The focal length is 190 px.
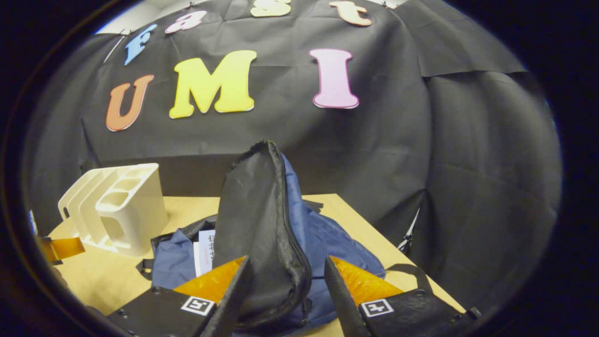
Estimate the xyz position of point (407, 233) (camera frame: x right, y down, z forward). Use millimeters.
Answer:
(530, 332, 736)

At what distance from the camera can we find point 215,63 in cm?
56.5

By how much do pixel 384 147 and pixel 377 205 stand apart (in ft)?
0.895

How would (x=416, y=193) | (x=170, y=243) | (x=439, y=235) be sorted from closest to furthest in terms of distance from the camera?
(x=170, y=243) → (x=439, y=235) → (x=416, y=193)

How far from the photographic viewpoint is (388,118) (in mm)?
645

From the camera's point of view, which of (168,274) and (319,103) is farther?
(319,103)

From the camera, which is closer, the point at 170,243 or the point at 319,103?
the point at 170,243

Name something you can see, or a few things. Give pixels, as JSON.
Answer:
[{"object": "schoolbag", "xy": [336, 243]}, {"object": "white book", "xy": [205, 252]}, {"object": "bookshelf", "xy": [116, 209]}]

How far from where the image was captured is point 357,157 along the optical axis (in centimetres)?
68.9

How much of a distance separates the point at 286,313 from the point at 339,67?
2.466 ft

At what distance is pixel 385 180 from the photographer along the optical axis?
0.705 m

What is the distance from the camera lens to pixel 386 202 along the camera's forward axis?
0.721 metres

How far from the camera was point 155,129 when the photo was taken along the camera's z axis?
569mm

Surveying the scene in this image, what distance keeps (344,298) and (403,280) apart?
11.74 inches

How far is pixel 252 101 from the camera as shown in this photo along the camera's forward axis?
60.3 cm

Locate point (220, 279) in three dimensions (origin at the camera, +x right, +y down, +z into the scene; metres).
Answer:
(-0.048, 0.076, 0.086)

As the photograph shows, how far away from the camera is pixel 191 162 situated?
24.08 inches

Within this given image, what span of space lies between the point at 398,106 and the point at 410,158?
24.0 cm
